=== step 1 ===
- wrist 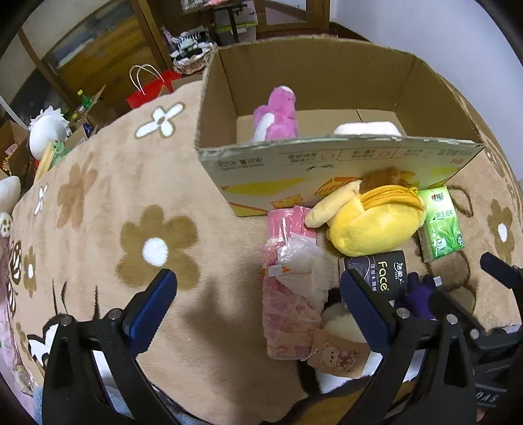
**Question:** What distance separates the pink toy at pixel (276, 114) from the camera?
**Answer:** approximately 16.9 centimetres

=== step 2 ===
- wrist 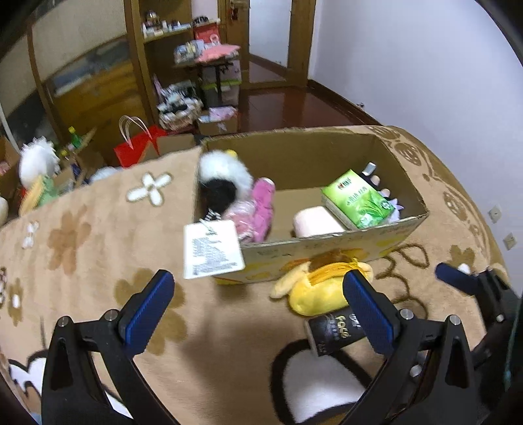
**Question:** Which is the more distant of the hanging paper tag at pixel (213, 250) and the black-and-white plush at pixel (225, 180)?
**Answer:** the black-and-white plush

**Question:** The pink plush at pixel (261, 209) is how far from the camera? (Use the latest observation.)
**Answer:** approximately 23.2 centimetres

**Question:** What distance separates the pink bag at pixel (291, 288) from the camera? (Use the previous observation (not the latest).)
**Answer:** approximately 14.7 centimetres

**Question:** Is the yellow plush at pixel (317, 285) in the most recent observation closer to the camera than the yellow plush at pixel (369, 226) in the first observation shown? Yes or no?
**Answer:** no

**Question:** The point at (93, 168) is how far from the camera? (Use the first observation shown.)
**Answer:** approximately 25.9 centimetres

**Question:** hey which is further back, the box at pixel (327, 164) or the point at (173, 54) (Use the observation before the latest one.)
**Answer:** the point at (173, 54)

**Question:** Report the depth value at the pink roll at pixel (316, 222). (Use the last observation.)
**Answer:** approximately 22.3 centimetres

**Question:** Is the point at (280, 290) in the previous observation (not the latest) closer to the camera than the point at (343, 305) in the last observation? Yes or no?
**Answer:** yes

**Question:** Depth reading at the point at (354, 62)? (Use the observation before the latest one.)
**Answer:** approximately 16.0 centimetres

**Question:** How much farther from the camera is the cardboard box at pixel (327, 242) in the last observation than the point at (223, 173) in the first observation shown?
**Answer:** 3.8 centimetres

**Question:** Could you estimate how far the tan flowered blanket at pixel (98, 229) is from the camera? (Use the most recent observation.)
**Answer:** approximately 27.0 centimetres

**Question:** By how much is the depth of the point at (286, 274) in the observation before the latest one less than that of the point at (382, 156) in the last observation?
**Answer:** 8.4 centimetres

